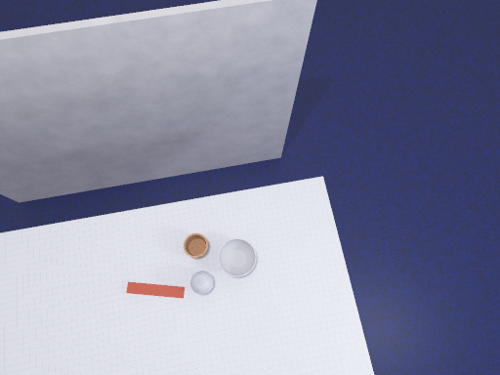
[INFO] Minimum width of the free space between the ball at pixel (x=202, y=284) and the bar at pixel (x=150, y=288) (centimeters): 2 cm
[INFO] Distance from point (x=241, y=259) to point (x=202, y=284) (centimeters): 12 cm
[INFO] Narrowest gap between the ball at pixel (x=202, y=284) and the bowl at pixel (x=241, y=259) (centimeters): 3 cm
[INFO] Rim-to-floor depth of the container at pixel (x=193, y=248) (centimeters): 3 cm
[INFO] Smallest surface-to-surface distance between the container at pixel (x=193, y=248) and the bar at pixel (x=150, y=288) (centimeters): 7 cm
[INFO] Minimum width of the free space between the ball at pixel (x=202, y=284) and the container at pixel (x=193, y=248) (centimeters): 3 cm
